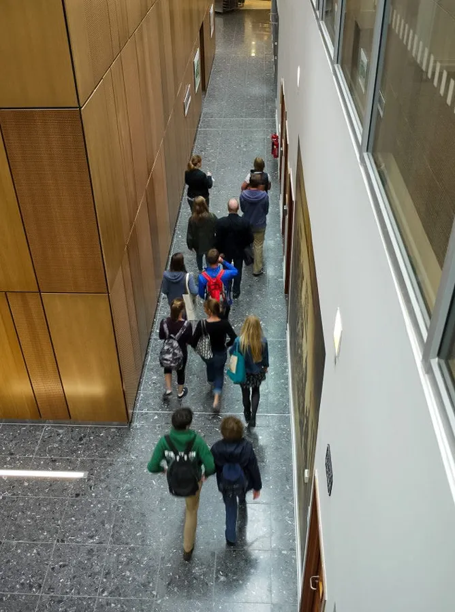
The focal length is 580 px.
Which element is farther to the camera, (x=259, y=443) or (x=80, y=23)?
(x=259, y=443)

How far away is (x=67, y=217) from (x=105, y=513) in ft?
10.2

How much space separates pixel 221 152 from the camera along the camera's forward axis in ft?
44.2

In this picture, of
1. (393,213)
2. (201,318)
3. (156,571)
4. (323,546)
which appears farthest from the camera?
(201,318)

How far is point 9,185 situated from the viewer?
5.39m

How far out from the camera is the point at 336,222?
356 cm

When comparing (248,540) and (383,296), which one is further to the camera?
(248,540)

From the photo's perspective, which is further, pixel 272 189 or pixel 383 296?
pixel 272 189

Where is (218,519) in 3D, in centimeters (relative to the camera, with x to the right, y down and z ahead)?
(-10, 221, 601)

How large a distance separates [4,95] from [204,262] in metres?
5.24

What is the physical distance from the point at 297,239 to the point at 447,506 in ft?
17.9

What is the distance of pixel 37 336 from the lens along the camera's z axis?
254 inches

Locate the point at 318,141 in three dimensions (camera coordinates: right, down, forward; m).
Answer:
(0.73, -1.32, 4.62)

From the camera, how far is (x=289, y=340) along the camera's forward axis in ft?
25.8

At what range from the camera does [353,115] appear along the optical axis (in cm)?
323

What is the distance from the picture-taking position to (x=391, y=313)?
2.12 meters

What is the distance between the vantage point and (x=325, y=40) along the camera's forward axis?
471 cm

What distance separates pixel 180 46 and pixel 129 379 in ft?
23.8

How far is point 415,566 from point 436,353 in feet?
2.16

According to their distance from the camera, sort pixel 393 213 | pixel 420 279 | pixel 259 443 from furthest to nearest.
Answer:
pixel 259 443
pixel 393 213
pixel 420 279

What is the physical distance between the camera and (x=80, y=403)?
22.9 feet

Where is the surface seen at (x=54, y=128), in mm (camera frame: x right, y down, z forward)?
(-1522, -1557, 5090)

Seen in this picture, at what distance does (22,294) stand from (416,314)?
508 centimetres
